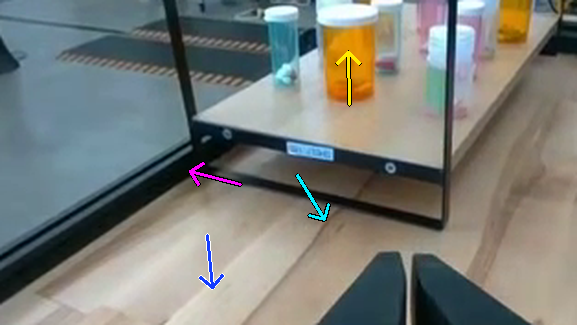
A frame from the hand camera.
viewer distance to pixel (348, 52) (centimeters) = 42
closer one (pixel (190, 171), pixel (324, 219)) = pixel (324, 219)
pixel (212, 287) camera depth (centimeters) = 30
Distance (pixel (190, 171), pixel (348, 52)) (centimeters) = 14
